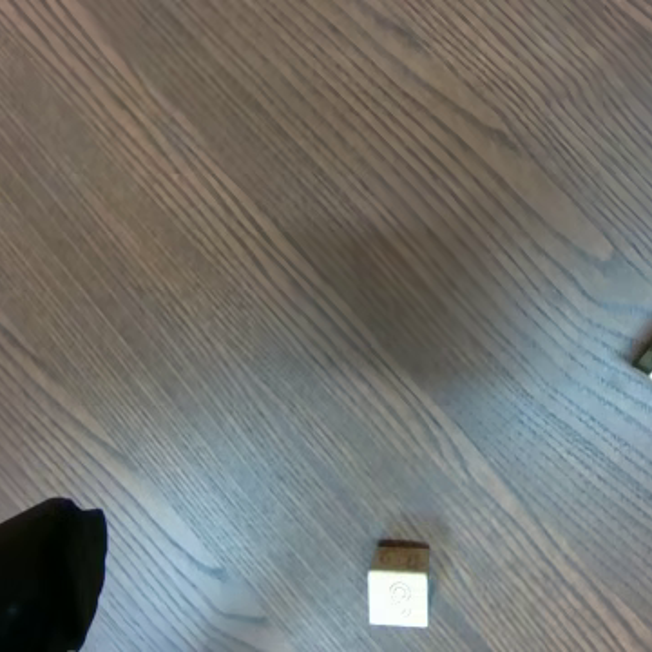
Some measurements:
> Robot, how far forward along the tool axis is the small pale cube at (x=397, y=576) from your fingertips?
Approx. 14.4 centimeters.
> To grab the small pale cube at (x=397, y=576), do I steer left or right?
Pretty sure it's right.
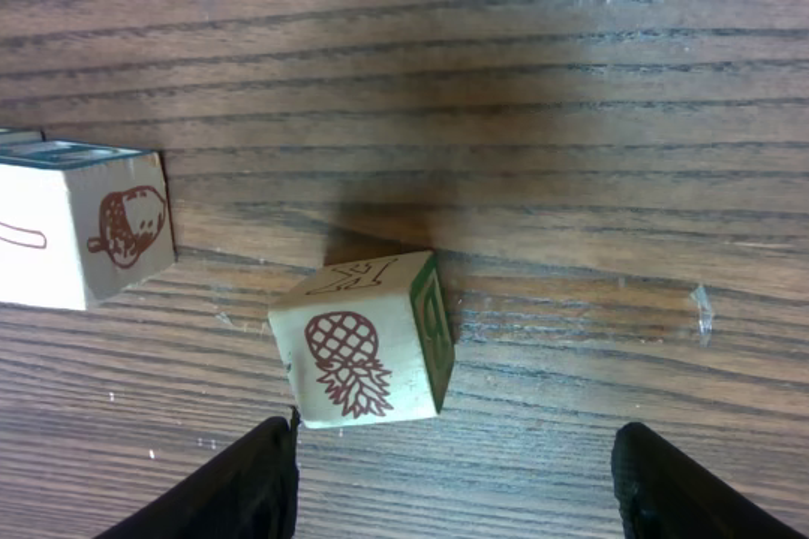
> Robot, how far forward along the tool axis is the cube at (x=360, y=324) from your fingertips?
Approx. 1.1 centimeters.
> To grab the cube at (x=360, y=324), do I steer left or right?
Pretty sure it's left.
